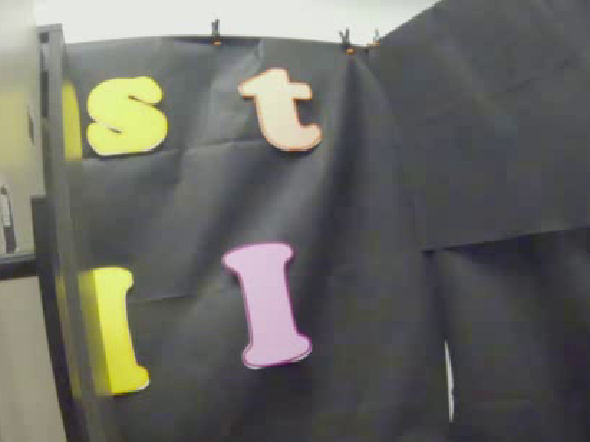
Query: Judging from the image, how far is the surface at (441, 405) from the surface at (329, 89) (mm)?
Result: 824 mm
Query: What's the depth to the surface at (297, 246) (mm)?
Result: 883 mm
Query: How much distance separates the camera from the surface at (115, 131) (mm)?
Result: 842 mm
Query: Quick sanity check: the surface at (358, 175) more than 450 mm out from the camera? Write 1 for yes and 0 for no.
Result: 1
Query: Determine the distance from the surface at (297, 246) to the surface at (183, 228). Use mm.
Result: 221 mm
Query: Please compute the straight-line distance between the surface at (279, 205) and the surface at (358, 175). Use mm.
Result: 197 mm
